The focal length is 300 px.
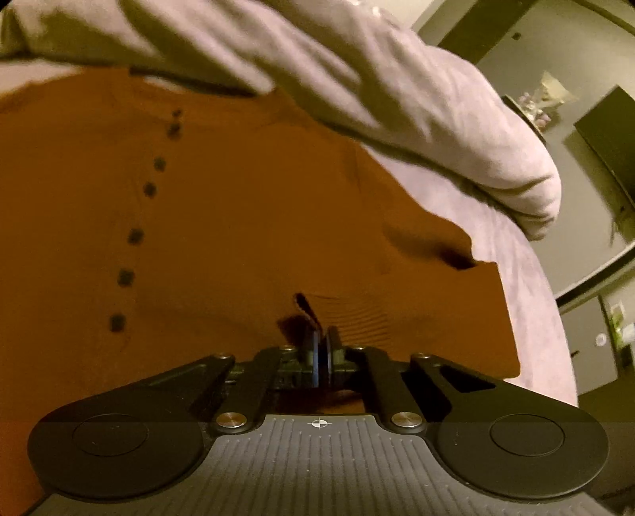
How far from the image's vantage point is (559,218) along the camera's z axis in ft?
4.753

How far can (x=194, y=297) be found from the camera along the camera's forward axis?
158mm

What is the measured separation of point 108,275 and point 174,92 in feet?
0.685

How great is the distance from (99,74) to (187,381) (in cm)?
32.4

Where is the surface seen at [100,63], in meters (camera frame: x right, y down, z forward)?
(-0.259, -0.235, 0.218)

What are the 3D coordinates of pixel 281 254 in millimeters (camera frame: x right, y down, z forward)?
(-25, -5, 205)

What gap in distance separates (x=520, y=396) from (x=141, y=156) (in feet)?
0.845

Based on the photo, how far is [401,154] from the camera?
1.261 ft

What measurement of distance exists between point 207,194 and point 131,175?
0.061m

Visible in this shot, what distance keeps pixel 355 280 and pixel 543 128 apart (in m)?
2.326

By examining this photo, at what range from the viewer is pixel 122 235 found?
0.505 ft

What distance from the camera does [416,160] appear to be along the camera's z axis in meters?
0.395

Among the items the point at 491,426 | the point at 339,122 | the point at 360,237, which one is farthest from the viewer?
the point at 339,122

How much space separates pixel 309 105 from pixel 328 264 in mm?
201

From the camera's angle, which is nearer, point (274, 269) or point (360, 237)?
point (274, 269)

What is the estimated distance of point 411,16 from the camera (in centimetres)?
139.9

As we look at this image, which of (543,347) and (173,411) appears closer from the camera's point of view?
(173,411)

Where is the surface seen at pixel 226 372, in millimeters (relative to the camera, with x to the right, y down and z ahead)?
(-29, 35, 87)

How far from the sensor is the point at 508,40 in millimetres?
1800

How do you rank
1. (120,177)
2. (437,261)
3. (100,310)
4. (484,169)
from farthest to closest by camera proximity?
1. (484,169)
2. (437,261)
3. (120,177)
4. (100,310)

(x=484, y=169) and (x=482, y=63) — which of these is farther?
(x=482, y=63)

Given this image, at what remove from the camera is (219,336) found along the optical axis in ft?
0.502

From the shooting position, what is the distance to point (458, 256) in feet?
0.955
